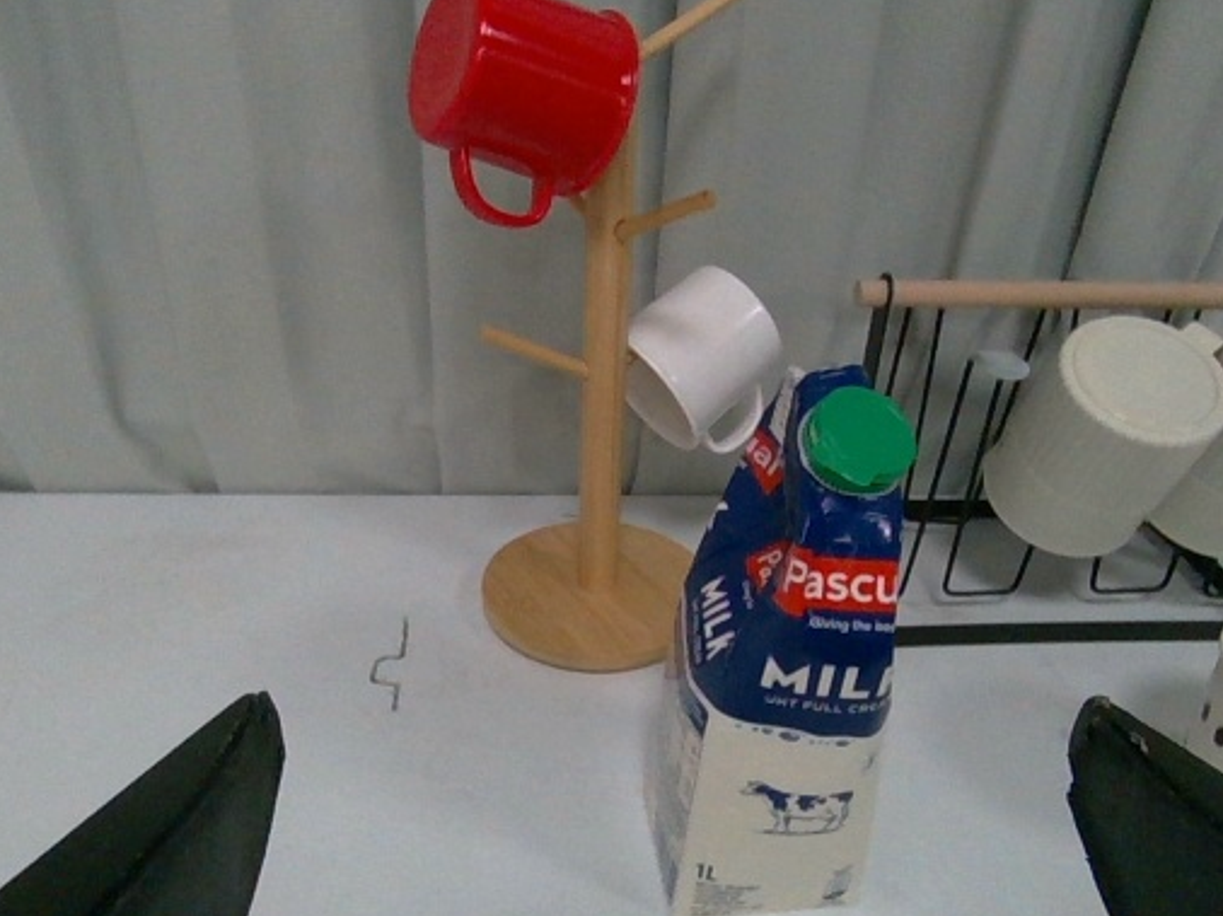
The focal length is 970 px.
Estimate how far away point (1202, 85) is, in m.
0.469
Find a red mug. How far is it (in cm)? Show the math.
Pixel: (525, 76)
Edges: (411, 70), (619, 139)
Apparent size = sqrt((619 - 411)^2 + (139 - 70)^2) = 219 px
Actual size: about 8.6 cm
Distance from the camera = focal length * actual size / apparent size = 970 * 8.6 / 219 = 38.1 cm
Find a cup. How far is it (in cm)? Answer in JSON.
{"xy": [706, 351], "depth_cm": 46.3}
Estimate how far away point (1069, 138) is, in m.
0.500
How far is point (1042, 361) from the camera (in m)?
0.457
